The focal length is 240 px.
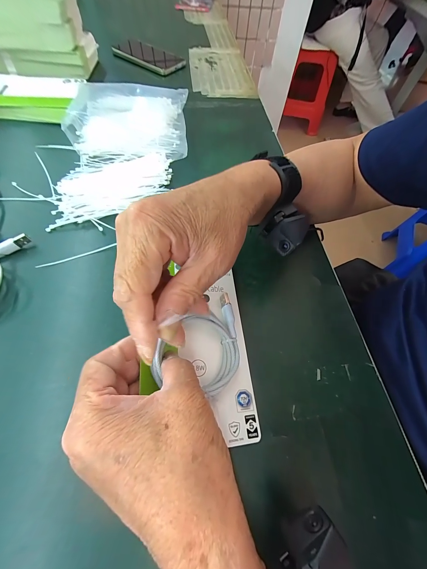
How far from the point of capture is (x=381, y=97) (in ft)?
4.641

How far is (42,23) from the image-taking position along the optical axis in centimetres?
37.7

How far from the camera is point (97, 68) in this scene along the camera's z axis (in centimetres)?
50.2

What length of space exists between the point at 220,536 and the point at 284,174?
246 mm

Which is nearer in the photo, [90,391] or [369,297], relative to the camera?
[90,391]

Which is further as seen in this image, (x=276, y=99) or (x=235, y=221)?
(x=276, y=99)

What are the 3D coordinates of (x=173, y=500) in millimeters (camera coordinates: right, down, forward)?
(-19, 102, 114)

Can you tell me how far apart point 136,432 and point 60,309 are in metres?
0.181

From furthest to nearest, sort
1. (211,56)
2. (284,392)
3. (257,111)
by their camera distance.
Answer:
(211,56) → (257,111) → (284,392)

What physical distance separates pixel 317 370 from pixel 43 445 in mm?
247

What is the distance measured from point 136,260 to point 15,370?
189mm

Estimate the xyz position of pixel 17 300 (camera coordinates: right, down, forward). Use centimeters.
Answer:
(-21.2, 1.7, 26.0)

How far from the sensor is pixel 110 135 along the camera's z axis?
0.360 m

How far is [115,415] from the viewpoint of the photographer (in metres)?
0.136

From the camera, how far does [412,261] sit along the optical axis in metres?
1.031

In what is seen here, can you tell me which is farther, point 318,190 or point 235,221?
point 318,190

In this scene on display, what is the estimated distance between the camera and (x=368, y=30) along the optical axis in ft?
3.709

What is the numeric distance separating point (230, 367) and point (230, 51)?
69.9cm

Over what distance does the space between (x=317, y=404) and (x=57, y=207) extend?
365mm

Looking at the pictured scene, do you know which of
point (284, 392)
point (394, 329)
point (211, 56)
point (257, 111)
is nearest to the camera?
point (284, 392)

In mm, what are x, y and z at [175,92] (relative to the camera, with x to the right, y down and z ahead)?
(-67, -333, 418)

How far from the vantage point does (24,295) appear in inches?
10.32

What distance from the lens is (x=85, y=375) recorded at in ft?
0.508
